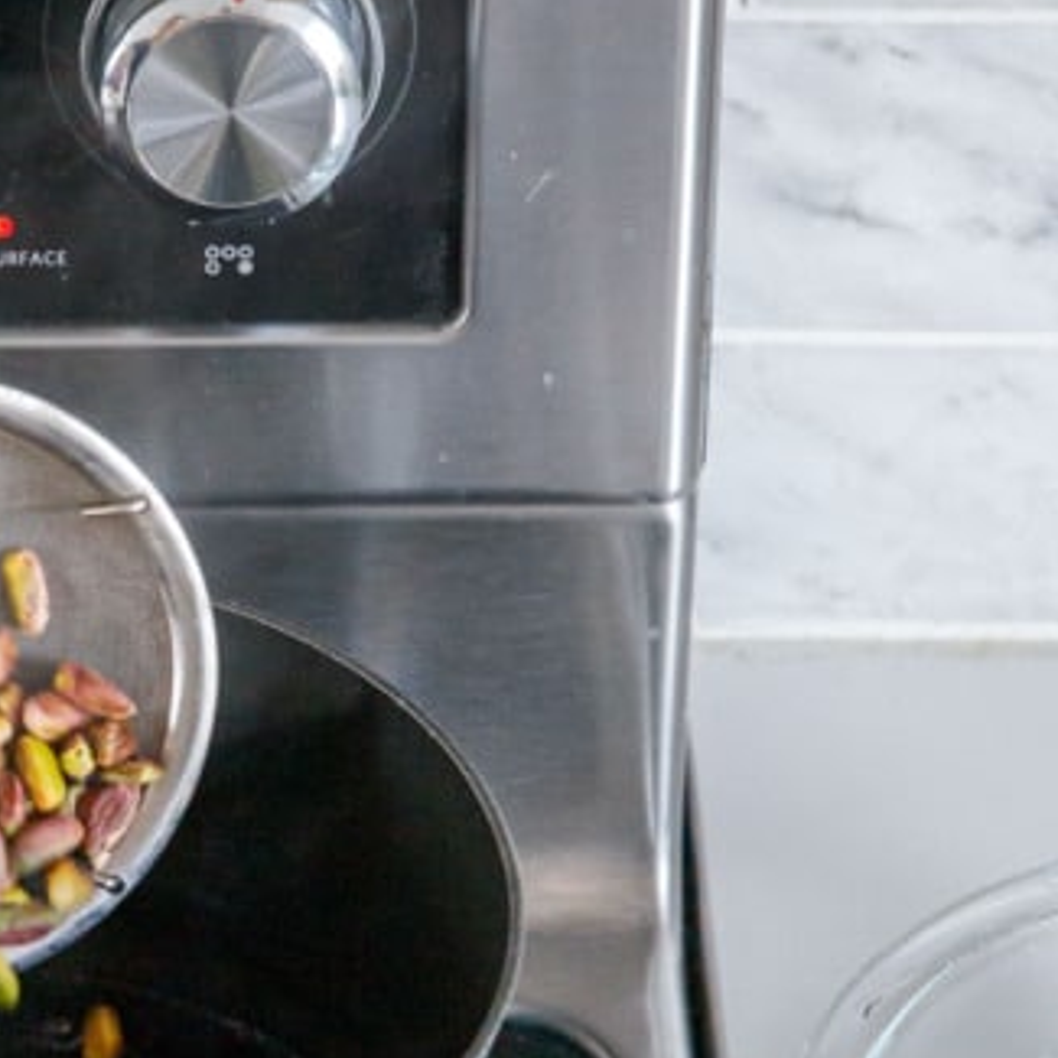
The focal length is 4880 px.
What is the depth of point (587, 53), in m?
0.98
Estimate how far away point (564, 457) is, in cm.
102.3
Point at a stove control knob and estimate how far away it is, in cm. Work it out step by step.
Location: (236, 66)
Opposite edges: (86, 30), (372, 102)
Size in pixels = sqrt((372 - 86)^2 + (102 - 30)^2) = 295 px
True size: about 5.8 cm
Depth = focal length * true size / size in pixels = 4880 * 5.8 / 295 = 95.9 cm
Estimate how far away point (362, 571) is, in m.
1.04
